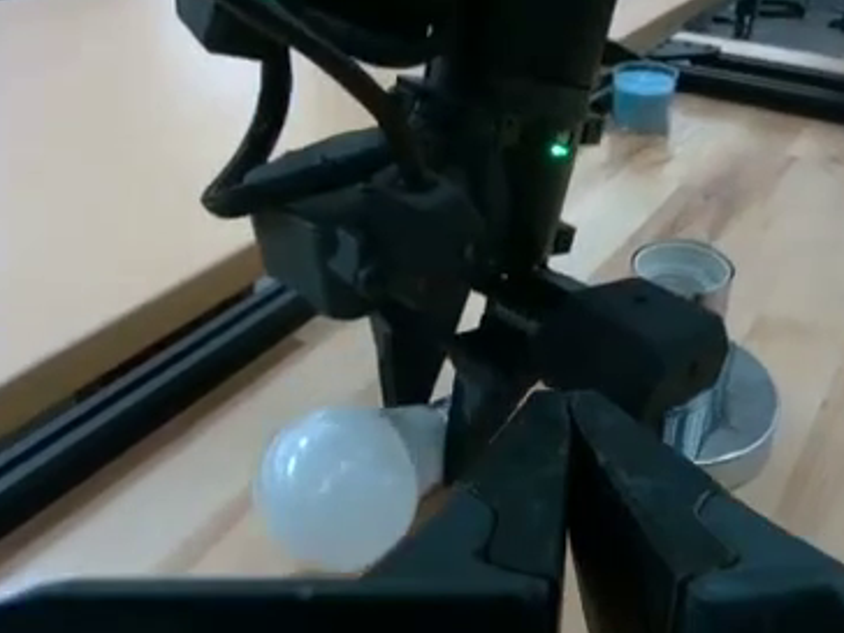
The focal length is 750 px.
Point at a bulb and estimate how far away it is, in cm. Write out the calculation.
Pixel: (337, 495)
Edge pixels: (274, 534), (407, 440)
Apparent size = √((407 − 274)² + (534 − 440)²) = 163 px
True size ≈ 5.2 cm
Distance from the camera = focal length × true size ÷ apparent size = 750 × 5.2 ÷ 163 = 23.9 cm
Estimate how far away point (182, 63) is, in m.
0.733
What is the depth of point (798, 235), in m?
0.470
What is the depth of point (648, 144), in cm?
58.2
